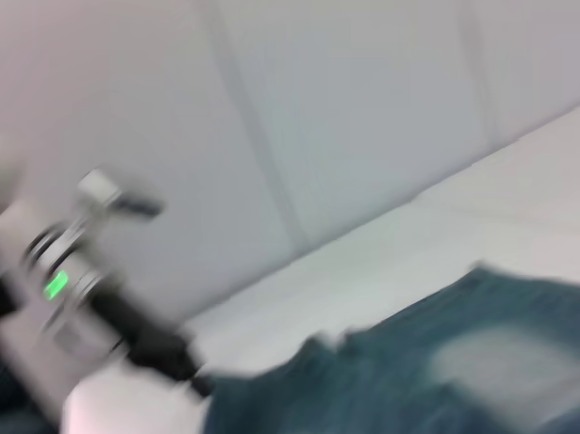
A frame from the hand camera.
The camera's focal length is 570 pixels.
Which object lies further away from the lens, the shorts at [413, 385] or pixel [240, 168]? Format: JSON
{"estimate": "pixel [240, 168]"}
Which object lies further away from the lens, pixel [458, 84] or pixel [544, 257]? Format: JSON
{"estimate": "pixel [458, 84]"}
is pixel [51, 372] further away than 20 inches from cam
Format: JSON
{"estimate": true}
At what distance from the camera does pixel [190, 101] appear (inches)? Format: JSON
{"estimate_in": 32.1}
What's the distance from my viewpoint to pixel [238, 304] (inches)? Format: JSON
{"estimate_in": 33.2}
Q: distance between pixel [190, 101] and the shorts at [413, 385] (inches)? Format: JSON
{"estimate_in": 20.3}
